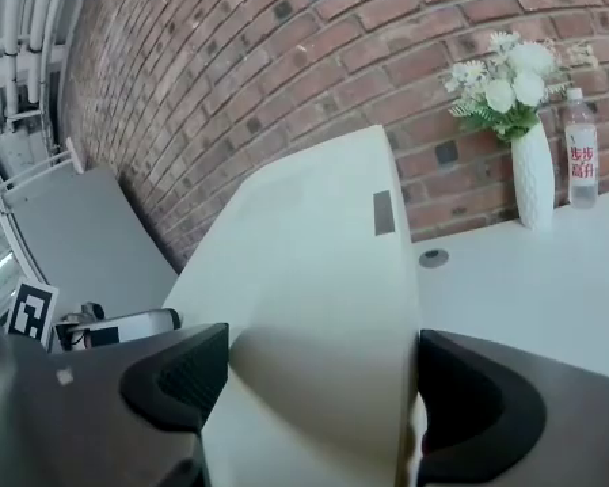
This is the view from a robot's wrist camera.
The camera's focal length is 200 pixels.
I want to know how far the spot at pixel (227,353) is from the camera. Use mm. 89 mm
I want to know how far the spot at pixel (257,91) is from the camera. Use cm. 39.7 cm
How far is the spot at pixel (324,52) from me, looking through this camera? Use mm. 301 mm
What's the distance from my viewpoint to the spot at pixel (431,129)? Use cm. 30.7 cm
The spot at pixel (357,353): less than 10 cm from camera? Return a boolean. true
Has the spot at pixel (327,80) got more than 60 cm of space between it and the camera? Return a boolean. false
